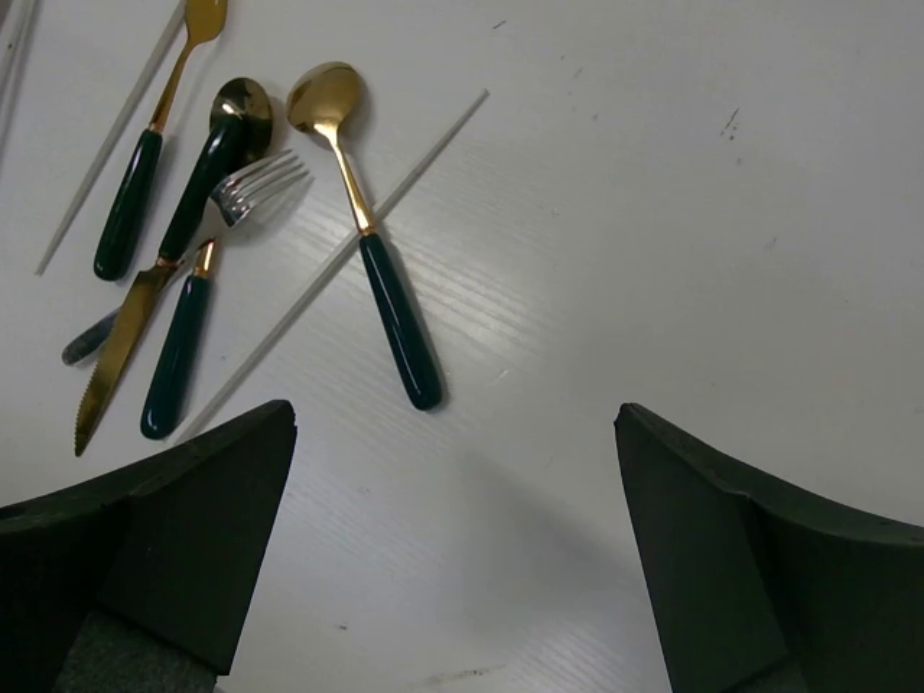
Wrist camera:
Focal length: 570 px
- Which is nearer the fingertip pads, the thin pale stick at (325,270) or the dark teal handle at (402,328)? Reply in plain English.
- Between the thin pale stick at (325,270) and the dark teal handle at (402,328), the end effector is closest to the dark teal handle.
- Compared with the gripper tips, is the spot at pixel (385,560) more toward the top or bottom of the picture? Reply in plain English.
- The spot at pixel (385,560) is closer to the bottom edge than the gripper tips.
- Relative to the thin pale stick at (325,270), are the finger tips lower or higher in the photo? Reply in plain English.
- In the photo, the finger tips appear lower than the thin pale stick at (325,270).
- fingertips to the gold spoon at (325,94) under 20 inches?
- Yes.
